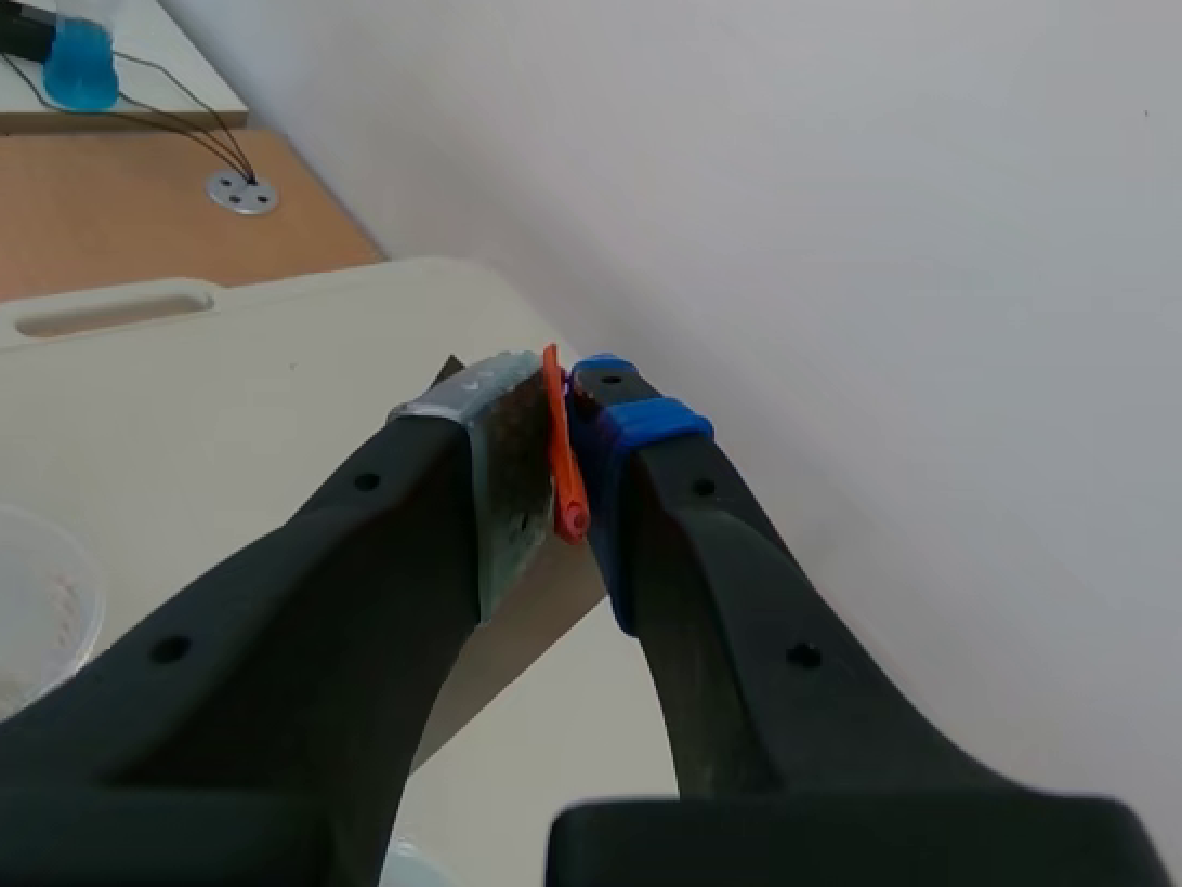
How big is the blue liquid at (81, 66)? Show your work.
Real size ≈ 9.0 cm
Endpoints: (81, 20), (81, 109)
Apparent size = 109 - 20 = 89 px
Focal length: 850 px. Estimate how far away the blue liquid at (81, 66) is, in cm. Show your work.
Depth = focal length × real size / apparent size = 850 × 9.0 / 89 = 86.0 cm
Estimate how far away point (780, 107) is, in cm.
63.8
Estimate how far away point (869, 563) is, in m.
0.687
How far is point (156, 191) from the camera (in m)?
0.880
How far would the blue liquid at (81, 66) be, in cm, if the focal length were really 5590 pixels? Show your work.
Depth = focal length × real size / apparent size = 5590 × 9.0 / 89 = 565.3 cm
